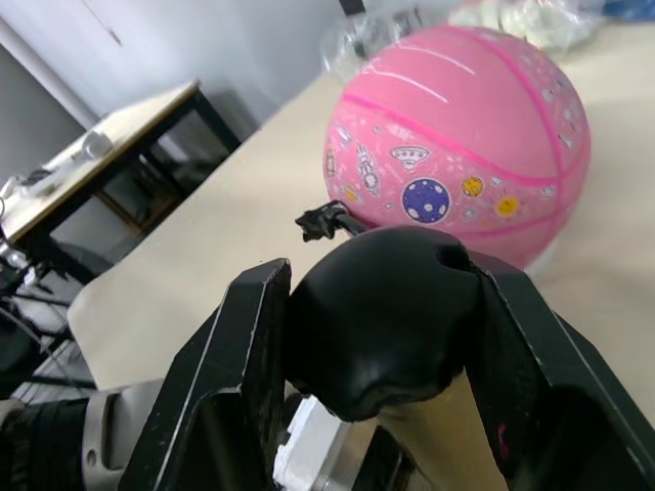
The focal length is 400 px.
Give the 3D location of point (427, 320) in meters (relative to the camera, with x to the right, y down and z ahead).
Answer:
(0.017, 0.015, 0.072)

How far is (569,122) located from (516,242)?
74 millimetres

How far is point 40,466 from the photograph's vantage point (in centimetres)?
20.8

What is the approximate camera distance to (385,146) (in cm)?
22.9

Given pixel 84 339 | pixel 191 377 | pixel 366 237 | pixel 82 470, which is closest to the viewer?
pixel 191 377

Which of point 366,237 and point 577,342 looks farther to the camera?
point 366,237

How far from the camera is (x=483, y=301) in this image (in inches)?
3.05

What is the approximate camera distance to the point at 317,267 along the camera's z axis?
91mm

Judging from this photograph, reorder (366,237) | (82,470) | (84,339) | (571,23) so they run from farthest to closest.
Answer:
(84,339) > (571,23) > (82,470) > (366,237)

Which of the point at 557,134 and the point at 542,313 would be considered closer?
the point at 542,313

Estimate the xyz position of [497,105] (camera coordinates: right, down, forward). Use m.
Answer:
(0.089, -0.071, 0.212)

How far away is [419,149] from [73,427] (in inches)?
9.69

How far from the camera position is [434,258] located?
83 mm

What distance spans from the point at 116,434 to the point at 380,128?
229mm

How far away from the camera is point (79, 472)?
0.21m

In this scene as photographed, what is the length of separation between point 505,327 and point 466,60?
0.641 feet

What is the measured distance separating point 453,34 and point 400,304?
21.8cm

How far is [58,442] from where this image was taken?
0.701ft

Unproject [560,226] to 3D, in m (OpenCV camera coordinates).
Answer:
(0.144, -0.008, 0.249)

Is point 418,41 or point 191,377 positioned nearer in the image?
point 191,377

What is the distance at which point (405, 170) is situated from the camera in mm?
224

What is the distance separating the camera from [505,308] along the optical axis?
6.9 cm
